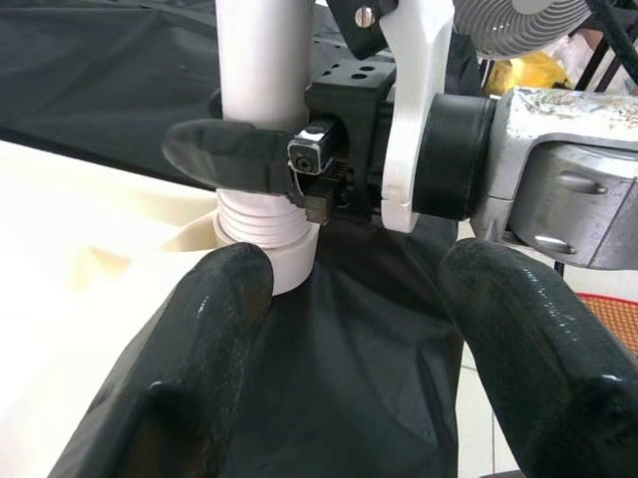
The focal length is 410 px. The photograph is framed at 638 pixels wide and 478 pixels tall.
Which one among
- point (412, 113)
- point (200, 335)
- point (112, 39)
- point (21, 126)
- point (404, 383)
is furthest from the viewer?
point (112, 39)

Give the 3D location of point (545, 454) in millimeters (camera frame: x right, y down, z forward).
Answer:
(35, 34, 63)

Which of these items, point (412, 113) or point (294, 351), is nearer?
point (412, 113)

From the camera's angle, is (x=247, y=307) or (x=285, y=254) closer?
(x=247, y=307)

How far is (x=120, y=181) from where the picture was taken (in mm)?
221

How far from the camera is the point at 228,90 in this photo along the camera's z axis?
0.140 meters

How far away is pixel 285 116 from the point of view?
0.141 metres

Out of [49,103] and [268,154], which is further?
[49,103]

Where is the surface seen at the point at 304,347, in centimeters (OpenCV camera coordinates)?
(-0.9, 5.0, 18.6)

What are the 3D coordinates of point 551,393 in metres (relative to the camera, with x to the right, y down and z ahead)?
(0.035, 0.023, 0.061)

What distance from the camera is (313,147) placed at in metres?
0.120

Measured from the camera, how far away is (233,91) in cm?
13.9

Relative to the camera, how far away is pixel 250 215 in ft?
0.549

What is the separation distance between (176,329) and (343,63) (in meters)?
0.116

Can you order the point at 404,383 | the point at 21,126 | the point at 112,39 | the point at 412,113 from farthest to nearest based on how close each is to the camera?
the point at 112,39, the point at 21,126, the point at 404,383, the point at 412,113

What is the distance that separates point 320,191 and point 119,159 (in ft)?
0.567

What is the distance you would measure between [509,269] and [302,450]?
0.120m

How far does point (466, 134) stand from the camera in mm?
126

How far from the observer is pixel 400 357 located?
190 mm

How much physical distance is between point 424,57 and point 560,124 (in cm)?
4.3

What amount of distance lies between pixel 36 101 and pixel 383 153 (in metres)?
0.281

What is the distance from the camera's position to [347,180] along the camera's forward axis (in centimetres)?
14.1

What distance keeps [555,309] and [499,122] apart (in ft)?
0.252
